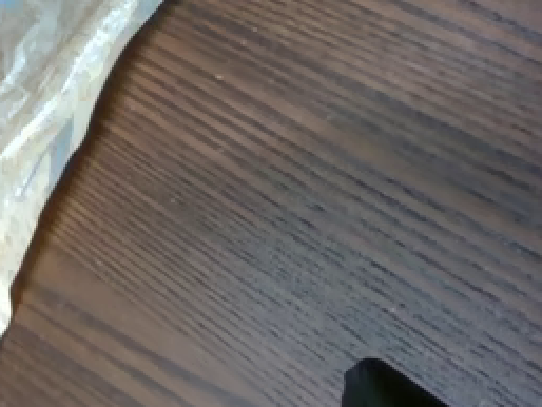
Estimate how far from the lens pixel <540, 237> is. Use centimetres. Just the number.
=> 14.6
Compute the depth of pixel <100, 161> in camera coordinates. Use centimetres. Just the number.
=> 18.9
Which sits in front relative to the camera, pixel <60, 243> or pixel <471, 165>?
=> pixel <471, 165>
